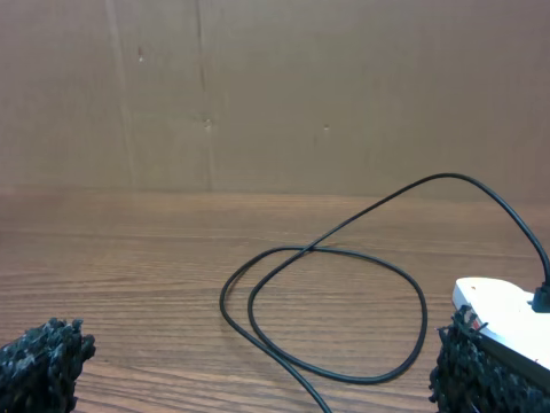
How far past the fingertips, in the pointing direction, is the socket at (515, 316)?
153 millimetres
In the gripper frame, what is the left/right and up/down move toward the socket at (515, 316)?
right: 192 millimetres, down: 124 millimetres
